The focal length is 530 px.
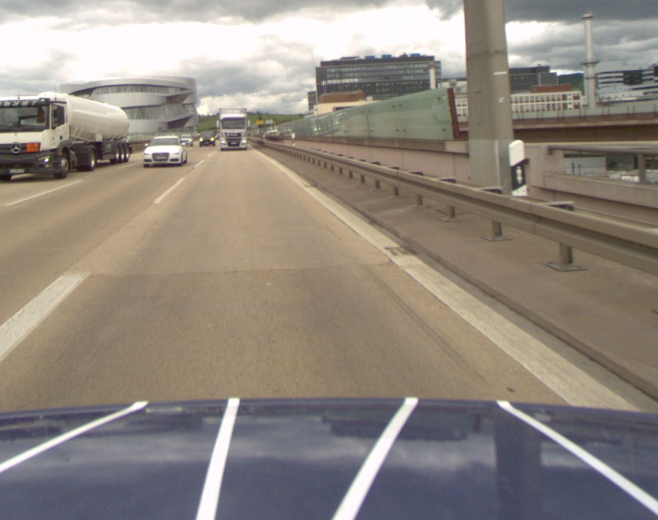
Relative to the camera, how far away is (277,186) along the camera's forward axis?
1422 centimetres

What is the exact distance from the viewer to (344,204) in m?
11.0

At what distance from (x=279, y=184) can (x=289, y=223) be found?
19.0 feet

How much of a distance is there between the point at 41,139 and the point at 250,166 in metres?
8.37

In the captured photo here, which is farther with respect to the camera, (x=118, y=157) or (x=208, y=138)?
(x=208, y=138)

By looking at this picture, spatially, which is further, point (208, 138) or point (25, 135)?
point (208, 138)

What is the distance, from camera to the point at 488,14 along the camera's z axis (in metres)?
7.64

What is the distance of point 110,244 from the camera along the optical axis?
7.64m

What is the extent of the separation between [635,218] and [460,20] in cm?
414

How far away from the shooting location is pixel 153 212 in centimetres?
1063

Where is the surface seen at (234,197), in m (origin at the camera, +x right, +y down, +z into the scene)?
(-2.40, -1.49, 12.80)

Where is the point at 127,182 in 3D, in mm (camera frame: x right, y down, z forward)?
(-6737, -2413, 16516)

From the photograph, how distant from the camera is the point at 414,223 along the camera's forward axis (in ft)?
27.6

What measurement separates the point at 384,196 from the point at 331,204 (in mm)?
1108

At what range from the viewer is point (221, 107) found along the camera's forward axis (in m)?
46.5

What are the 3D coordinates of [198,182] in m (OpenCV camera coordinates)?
(-4.26, -2.39, 16.37)

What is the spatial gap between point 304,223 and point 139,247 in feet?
9.32

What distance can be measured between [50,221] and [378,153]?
29.5 feet

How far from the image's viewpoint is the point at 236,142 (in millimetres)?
44867

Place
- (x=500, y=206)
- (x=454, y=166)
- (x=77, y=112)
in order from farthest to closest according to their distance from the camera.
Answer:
(x=77, y=112) → (x=454, y=166) → (x=500, y=206)

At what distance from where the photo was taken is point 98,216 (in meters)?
10.2

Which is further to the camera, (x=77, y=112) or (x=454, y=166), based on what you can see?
(x=77, y=112)

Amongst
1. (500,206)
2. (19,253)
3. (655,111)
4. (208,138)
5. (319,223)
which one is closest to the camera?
(500,206)
